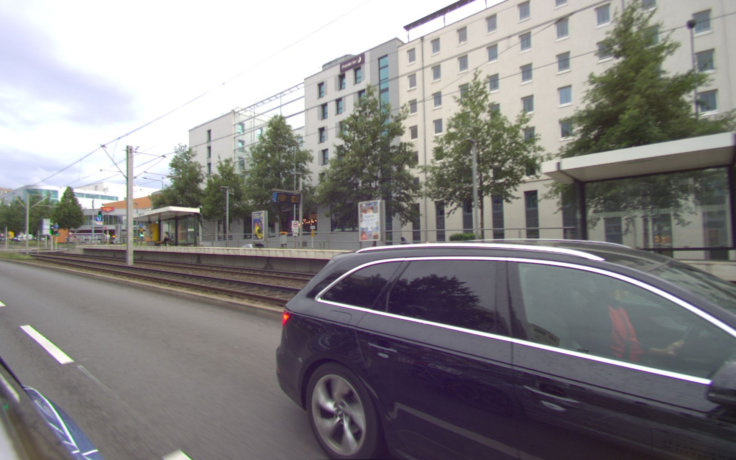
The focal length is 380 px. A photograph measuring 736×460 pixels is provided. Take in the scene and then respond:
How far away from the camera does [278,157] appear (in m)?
43.9

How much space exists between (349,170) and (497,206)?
14.1 meters

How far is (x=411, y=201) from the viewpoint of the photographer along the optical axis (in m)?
32.9

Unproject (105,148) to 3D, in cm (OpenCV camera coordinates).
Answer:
(-1582, -478, 2360)

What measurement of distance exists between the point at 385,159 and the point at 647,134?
18.4 metres

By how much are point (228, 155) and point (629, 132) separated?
56195 mm

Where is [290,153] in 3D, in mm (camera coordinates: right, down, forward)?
(-8172, -8387, 43574)

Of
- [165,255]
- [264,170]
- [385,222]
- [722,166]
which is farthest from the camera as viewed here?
[264,170]

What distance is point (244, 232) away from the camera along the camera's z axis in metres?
62.4

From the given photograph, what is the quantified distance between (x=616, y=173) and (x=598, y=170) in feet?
2.60

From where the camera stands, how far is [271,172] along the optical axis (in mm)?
41303

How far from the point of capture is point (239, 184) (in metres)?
49.7

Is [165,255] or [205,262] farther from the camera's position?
[165,255]

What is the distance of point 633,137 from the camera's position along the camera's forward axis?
60.5 ft

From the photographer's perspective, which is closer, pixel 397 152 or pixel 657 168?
pixel 657 168

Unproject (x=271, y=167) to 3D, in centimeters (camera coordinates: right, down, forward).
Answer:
(-971, -633, 4072)

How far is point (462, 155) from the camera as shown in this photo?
97.7 feet

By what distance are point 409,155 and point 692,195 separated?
66.3ft

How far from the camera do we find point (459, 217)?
36053 mm

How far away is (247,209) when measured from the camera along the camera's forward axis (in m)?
50.7

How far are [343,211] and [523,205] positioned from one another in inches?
613

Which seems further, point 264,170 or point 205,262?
point 264,170

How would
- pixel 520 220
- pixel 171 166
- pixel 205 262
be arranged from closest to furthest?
pixel 205 262 → pixel 520 220 → pixel 171 166
